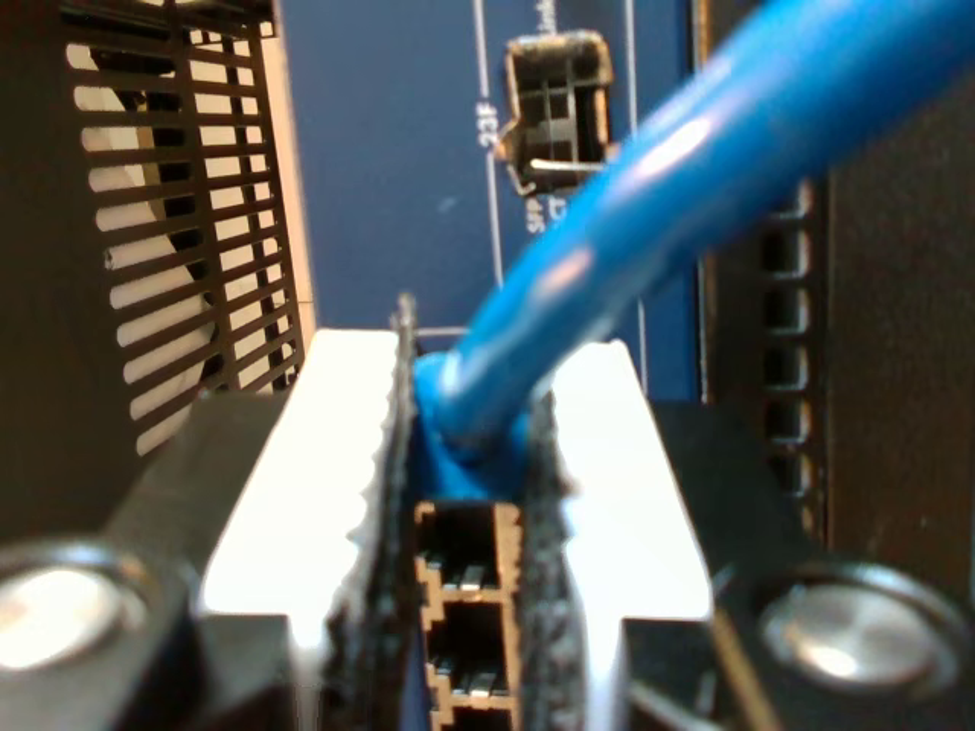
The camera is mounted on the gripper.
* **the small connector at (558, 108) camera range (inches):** 4
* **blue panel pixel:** (380, 169)
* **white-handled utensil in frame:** No
